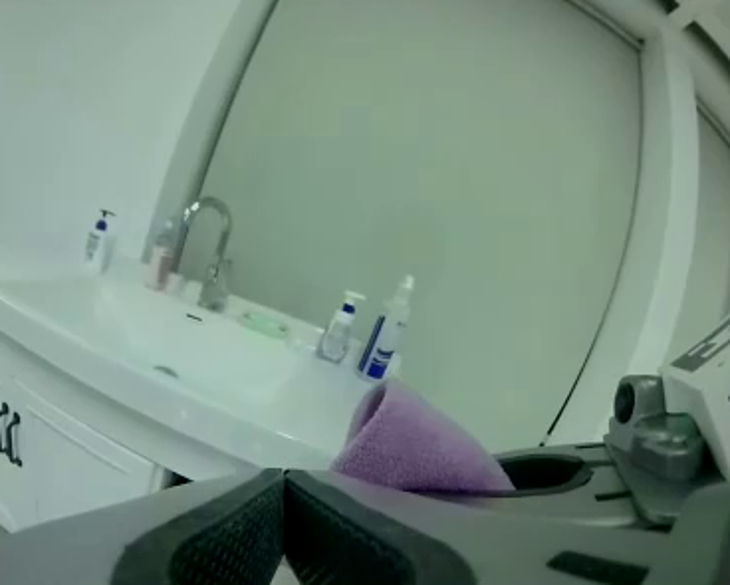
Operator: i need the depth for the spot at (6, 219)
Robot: approximately 0.602 m
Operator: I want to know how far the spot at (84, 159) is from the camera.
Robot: approximately 0.649 m
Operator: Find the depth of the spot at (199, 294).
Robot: approximately 0.673 m
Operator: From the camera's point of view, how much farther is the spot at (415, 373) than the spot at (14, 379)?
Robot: approximately 0.738 m
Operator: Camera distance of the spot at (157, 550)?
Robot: approximately 0.037 m
